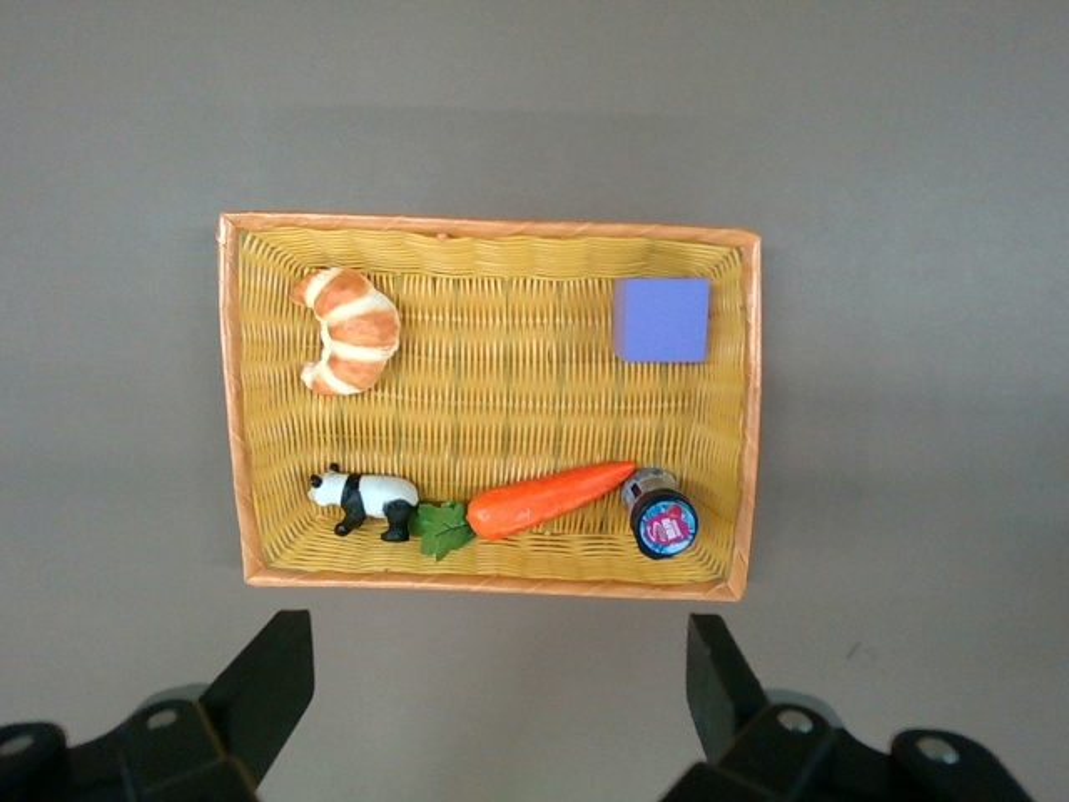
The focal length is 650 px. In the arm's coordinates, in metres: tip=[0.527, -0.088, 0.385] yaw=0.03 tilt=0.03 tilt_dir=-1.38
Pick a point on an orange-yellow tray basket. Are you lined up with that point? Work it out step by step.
Orange-yellow tray basket: at (483, 318)
Going straight down, the gripper lands at: (525, 429)
Error right in the image ≈ -0.032 m
Error up in the image ≈ 0.093 m
Image right, in the arm's axes = (cos(yaw), sin(yaw)) = (cos(0.03), sin(0.03)) = (1.000, 0.030)
Image up, in the arm's axes = (-sin(yaw), cos(yaw)) = (-0.030, 1.000)
Move = error right × image right + error up × image up = -0.032 × (1.000, 0.030) + 0.093 × (-0.030, 1.000) = (-0.035, 0.092) m
Goal = tip + move = (0.527, -0.088) + (-0.035, 0.092) = (0.492, 0.004) m
Length of the move = √((-0.035)² + 0.092²) = 0.098 m
Lined up (within 0.02 m)? 0.098 ≥ 0.02, so no
